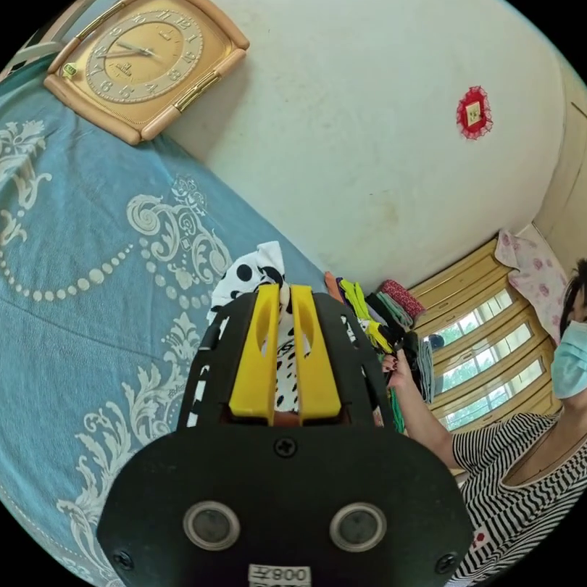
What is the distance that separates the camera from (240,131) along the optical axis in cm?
48.1

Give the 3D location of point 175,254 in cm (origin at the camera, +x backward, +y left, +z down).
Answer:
(-31.5, 20.6, -6.9)

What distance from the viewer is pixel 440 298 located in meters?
1.683

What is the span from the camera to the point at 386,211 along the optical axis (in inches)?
36.75

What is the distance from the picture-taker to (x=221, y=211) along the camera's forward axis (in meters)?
0.505

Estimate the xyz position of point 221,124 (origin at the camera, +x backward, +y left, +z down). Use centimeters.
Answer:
(-44.4, 20.5, -49.2)

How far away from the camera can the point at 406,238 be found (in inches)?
46.28

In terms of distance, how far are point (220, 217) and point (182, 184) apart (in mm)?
132

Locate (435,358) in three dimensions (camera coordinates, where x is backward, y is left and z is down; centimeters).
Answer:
(-156.7, -133.1, 60.0)

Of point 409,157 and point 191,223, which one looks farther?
point 409,157

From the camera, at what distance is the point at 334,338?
0.087 meters

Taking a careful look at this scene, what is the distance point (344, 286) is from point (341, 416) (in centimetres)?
108.7

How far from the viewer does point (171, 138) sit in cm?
42.4

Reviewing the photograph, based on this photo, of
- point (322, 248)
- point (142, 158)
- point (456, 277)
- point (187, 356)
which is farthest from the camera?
point (456, 277)

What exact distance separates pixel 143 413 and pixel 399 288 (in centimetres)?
164.5

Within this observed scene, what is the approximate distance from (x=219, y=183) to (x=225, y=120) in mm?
202

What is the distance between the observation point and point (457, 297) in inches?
62.12

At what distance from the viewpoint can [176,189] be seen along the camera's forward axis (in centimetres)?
37.9

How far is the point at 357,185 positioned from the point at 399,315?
99.2cm

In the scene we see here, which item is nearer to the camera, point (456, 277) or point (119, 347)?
point (119, 347)

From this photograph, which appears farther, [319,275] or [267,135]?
[319,275]

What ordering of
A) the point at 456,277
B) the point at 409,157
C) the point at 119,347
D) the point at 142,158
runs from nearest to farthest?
the point at 119,347
the point at 142,158
the point at 409,157
the point at 456,277

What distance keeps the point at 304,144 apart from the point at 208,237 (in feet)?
1.511
